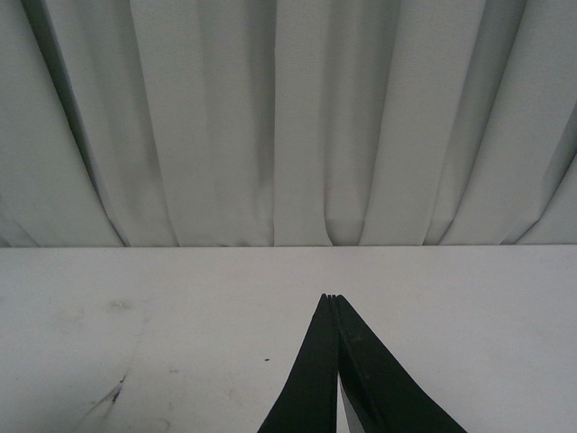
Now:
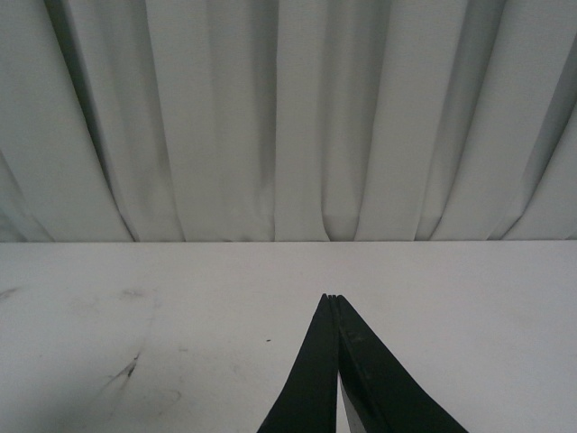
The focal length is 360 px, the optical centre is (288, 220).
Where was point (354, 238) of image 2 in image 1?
[359, 243]
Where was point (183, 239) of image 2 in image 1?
[176, 244]
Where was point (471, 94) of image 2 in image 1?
[489, 88]
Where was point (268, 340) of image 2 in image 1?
[266, 359]
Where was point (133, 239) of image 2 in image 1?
[124, 244]
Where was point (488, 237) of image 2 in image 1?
[502, 242]
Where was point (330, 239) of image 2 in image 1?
[333, 244]
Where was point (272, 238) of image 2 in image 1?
[271, 243]
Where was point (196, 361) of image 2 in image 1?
[188, 384]
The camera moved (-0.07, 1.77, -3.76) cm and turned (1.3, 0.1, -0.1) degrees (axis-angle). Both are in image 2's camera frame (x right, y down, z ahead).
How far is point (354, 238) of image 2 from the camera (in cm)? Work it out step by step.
Same point in image 1: (359, 243)
Lens distortion: small
Without the rotation = (359, 243) rotated by (-1.3, -0.1, 0.1) degrees = (358, 251)
Shift in y = 251 − 238 = 13 px
Pixels from centre = 251 − 220 = 31 px
Depth = (focal length × move down − pixels from centre × move ahead) ÷ shift = (360 × 1.77 − 31 × (-3.76)) ÷ 13 = (637.2 − (-116.56)) ÷ 13 = 753.76 ÷ 13 = 58.0 cm
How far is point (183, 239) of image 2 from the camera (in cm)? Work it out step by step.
Same point in image 1: (176, 244)
Lens distortion: small
Without the rotation = (176, 244) rotated by (-1.3, -0.1, 0.1) degrees = (175, 252)
Shift in y = 252 − 239 = 13 px
Pixels from centre = 252 − 220 = 32 px
Depth = (focal length × move down − pixels from centre × move ahead) ÷ shift = (360 × 1.77 − 32 × (-3.76)) ÷ 13 = (637.2 − (-120.32)) ÷ 13 = 757.52 ÷ 13 = 58.3 cm
